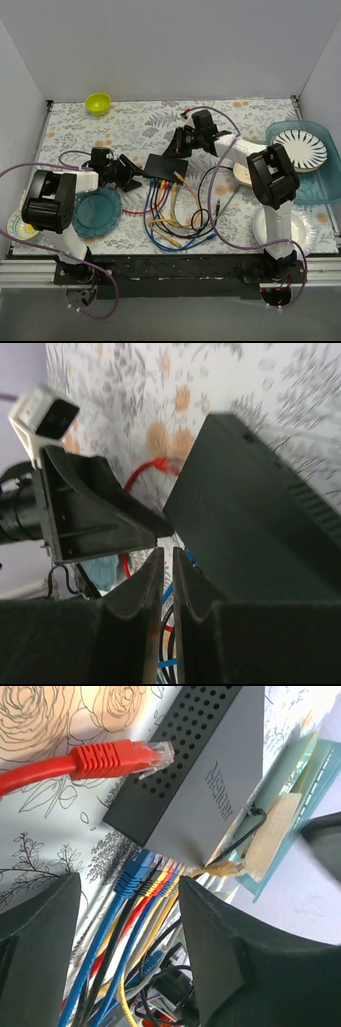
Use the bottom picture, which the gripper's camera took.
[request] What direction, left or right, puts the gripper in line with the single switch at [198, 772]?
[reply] Right
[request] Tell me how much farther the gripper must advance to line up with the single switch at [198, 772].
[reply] About 1.3 inches
